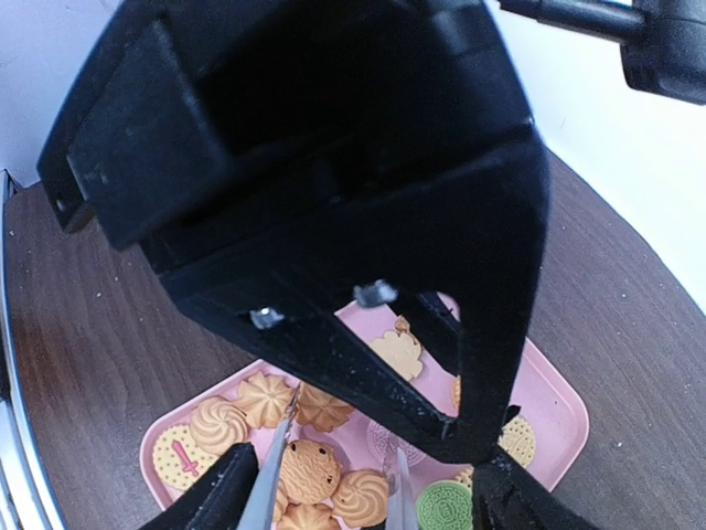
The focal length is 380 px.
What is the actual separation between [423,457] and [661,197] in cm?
47.6

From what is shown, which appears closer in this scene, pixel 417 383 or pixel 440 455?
pixel 440 455

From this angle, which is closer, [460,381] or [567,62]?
[460,381]

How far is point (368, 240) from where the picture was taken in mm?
42

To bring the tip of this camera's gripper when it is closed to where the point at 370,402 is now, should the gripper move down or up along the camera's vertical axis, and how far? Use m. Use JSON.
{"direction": "up", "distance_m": 0.025}

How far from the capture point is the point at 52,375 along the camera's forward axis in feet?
0.735

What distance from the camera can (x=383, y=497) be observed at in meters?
0.208

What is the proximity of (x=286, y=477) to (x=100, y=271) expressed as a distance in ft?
0.792

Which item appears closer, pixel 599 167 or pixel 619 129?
pixel 619 129

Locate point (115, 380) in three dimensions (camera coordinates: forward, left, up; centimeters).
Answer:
(23.7, 18.7, -9.1)

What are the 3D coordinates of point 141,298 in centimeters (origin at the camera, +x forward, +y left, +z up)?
(27.9, 18.3, -3.1)

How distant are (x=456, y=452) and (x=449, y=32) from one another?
8.5 cm

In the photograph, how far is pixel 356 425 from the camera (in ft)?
0.809

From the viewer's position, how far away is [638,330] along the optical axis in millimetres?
337

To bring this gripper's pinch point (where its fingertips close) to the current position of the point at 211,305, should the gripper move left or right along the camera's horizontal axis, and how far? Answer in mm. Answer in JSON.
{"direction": "left", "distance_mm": 26}

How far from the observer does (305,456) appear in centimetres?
21.3

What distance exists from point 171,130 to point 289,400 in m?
0.236

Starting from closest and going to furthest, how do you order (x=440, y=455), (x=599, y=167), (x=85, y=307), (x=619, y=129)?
(x=440, y=455) → (x=85, y=307) → (x=619, y=129) → (x=599, y=167)

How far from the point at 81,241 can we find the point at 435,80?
1.262 ft

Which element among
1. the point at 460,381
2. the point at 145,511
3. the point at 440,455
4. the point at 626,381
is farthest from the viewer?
the point at 626,381

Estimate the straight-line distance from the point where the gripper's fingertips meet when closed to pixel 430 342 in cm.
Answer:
4.1

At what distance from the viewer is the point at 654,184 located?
40.5 centimetres

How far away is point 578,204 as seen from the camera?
17.36 inches

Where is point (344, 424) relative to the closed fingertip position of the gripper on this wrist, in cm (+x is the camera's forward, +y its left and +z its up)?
(15.3, 1.1, -5.9)

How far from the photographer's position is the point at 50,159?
0.040 metres

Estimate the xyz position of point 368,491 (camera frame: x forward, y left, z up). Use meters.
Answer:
(0.209, -0.007, -0.147)

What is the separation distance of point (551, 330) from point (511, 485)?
0.299 metres
